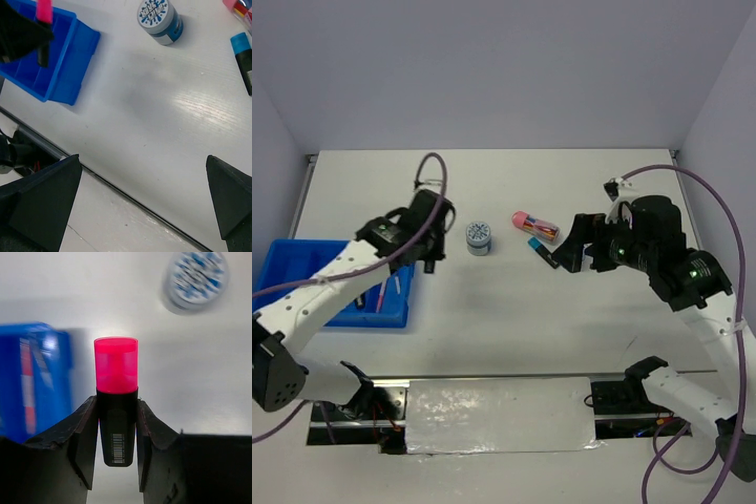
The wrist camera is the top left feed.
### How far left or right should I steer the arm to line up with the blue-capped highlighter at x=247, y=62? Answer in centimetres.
right by 16.0 cm

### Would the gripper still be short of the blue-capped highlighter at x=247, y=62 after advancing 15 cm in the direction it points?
yes

